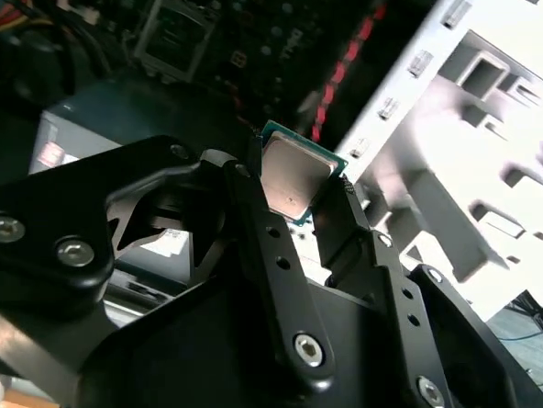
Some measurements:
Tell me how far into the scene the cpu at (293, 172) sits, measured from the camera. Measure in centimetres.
15.3 cm
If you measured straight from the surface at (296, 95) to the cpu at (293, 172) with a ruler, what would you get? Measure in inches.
7.2 in
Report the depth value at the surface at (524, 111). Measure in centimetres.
33.2 cm
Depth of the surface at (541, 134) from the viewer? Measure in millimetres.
343 mm
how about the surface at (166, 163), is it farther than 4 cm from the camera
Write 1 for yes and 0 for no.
1
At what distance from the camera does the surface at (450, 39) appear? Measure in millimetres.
148 mm
